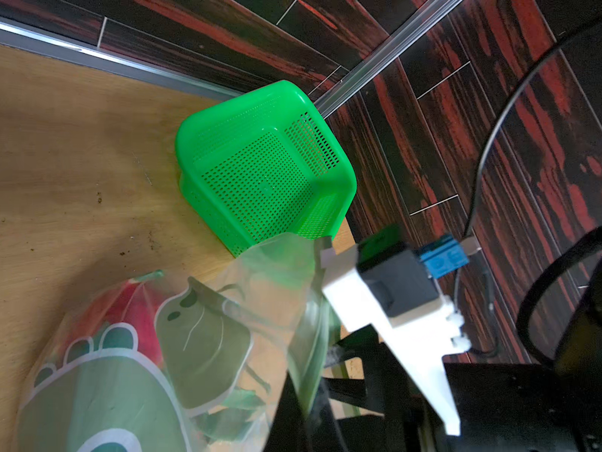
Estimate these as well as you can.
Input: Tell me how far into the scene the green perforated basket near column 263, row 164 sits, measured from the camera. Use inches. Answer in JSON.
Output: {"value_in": 20.4}
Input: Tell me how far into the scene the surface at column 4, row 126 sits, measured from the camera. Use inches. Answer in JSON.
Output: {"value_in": 10.4}
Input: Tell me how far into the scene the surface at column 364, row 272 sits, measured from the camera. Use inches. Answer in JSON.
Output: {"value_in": 4.1}
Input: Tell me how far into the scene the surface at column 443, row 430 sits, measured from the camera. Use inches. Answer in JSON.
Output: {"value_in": 5.2}
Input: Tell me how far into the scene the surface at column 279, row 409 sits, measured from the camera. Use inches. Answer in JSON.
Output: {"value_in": 2.8}
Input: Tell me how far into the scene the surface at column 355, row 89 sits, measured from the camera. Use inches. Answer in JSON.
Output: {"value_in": 25.8}
